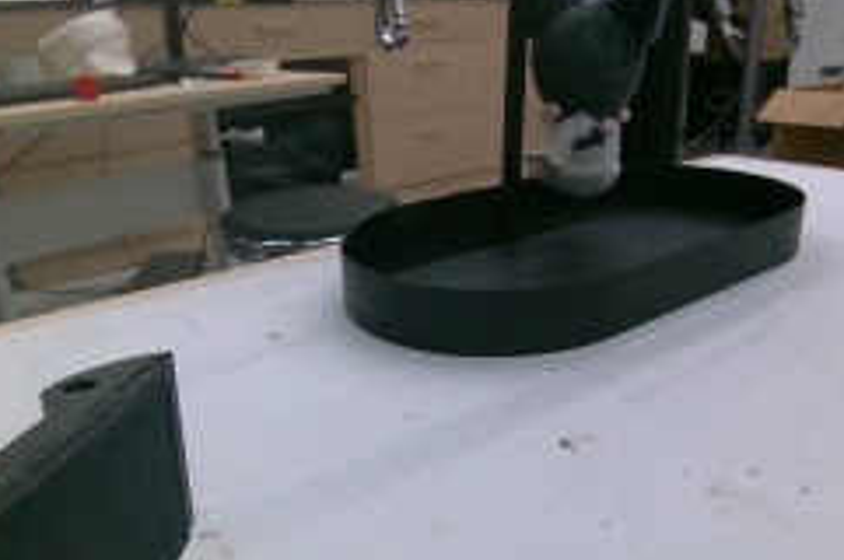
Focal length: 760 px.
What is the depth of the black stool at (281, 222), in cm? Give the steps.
Physical span ≈ 29.9 cm
Edge pixels: (224, 237), (387, 196)
Span in the image = √((387 - 224)² + (237 - 196)²) = 168 px
Depth = focal length · physical span / span in the image = 760 · 29.9 / 168 = 135.3 cm
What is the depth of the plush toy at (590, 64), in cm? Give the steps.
Physical span ≈ 6.0 cm
Edge pixels: (535, 47), (639, 79)
Span in the image = √((639 - 535)² + (79 - 47)²) = 109 px
Depth = focal length · physical span / span in the image = 760 · 6.0 / 109 = 41.8 cm
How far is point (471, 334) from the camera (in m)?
0.313
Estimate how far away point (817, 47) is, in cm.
394.6
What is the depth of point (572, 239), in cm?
47.3
